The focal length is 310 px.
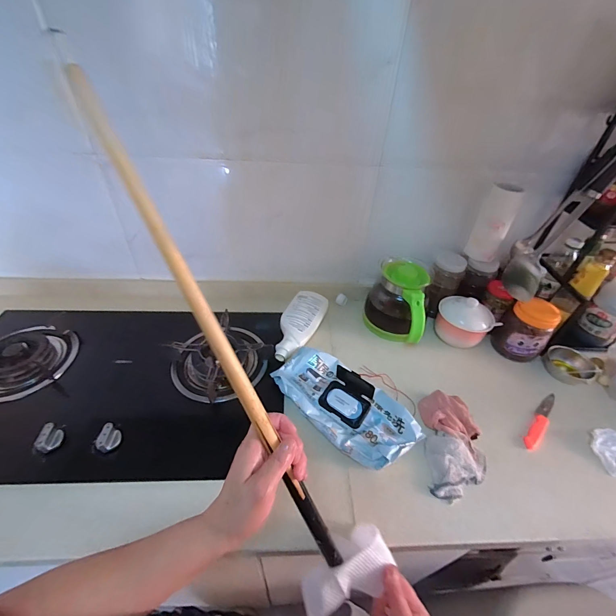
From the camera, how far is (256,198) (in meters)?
0.748

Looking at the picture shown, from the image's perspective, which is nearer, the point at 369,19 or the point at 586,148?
the point at 369,19

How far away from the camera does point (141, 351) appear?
775 millimetres

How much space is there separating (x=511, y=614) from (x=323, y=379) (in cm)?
53.9

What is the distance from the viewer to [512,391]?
714mm

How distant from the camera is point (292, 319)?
77.3 centimetres

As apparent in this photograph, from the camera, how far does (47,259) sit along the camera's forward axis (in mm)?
997

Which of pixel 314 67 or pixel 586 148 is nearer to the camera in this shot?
pixel 314 67

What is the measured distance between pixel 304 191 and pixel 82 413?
708 millimetres

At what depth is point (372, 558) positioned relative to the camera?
406 mm

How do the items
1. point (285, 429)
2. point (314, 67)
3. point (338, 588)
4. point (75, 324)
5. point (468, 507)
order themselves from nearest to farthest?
point (285, 429), point (338, 588), point (468, 507), point (314, 67), point (75, 324)

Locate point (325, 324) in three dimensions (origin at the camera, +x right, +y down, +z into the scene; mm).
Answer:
(47, 43, 835)

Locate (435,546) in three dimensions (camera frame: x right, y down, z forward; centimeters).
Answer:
(19.8, 36.9, 48.7)

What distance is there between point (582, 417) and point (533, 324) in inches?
8.21

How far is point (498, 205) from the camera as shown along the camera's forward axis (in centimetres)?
71.5

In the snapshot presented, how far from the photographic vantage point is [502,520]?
506mm

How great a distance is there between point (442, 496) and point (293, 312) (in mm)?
484

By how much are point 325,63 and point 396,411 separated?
27.42 inches

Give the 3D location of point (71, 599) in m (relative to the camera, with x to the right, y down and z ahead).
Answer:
(-0.204, 0.252, 0.271)

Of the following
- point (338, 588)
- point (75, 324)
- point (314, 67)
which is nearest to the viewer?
point (338, 588)

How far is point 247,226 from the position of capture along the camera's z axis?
30.72 inches

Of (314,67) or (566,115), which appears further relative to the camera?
(566,115)

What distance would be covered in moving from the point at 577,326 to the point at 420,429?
0.543m
